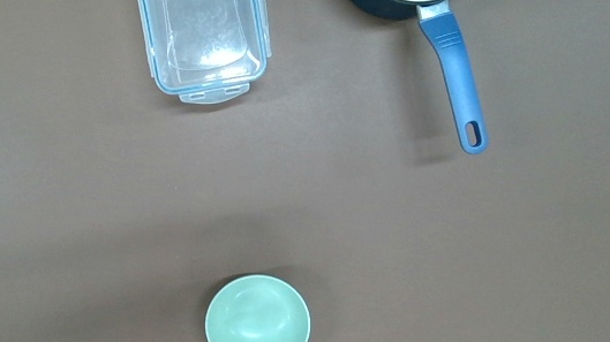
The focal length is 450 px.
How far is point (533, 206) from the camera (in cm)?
59.3
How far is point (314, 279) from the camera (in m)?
0.613
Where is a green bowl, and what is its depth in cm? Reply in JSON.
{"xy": [257, 319], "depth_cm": 61.6}
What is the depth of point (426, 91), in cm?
57.3
